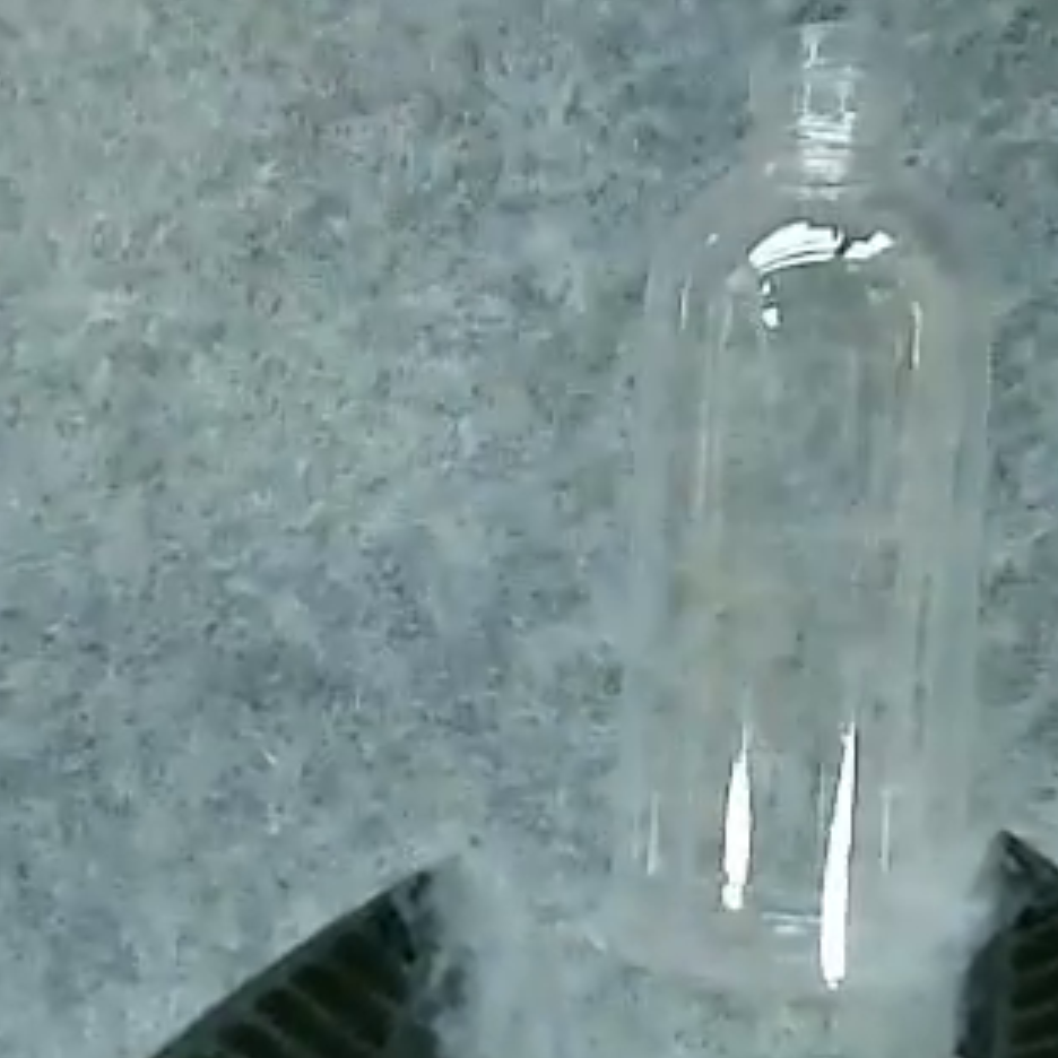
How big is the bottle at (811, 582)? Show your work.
Real size ≈ 12.7 cm
Edges: (787, 990), (845, 25)
Size in pixels = √((845 - 787)² + (990 - 25)²) = 967 px
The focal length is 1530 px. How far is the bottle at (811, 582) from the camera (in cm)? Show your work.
Depth = focal length · real size / size in pixels = 1530 · 12.7 / 967 = 20.1 cm
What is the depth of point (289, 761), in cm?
21.8
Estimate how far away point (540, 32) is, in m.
0.209
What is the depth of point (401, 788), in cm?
21.4
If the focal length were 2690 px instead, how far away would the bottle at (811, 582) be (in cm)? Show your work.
Depth = focal length · real size / size in pixels = 2690 · 12.7 / 967 = 35.3 cm
